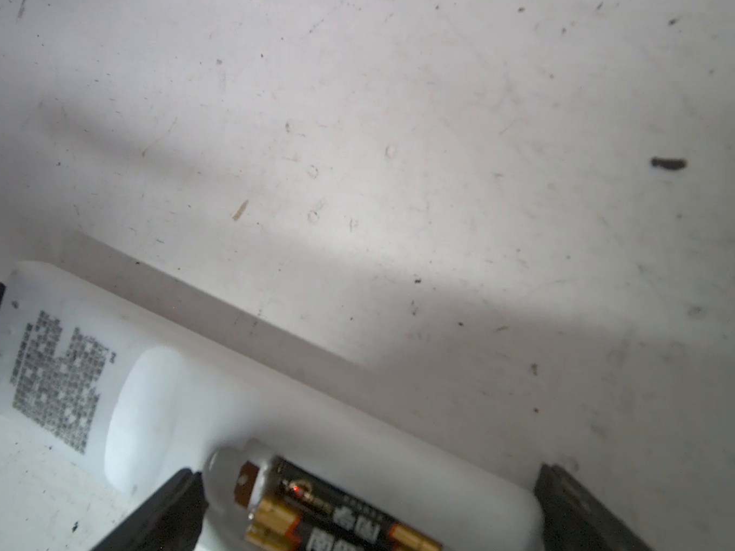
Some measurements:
- Distance of pixel [704, 93] from camera < 3 inches? Answer yes or no.
- no
- In this photo, does the remote control located at [168, 403] lie less than 2 inches from the point the shot was taken from? Answer yes or no.
- no
- Less than 2 inches between the lens and pixel [608, 13]? Answer yes or no.
- no
- how far away is pixel [95, 391] from the camera in this shot
- about 4.5 inches
- Tell me how far it is between pixel [706, 99] and the remote control located at [168, 403].
- about 6.6 inches
- In terms of depth, which comes first from the camera: pixel [383, 84] or pixel [329, 454]?
- pixel [329, 454]
- Please estimate how far pixel [383, 84] lies from pixel [608, 13].
- about 2.5 inches
- depth from camera for pixel [706, 99]
- about 3.7 inches
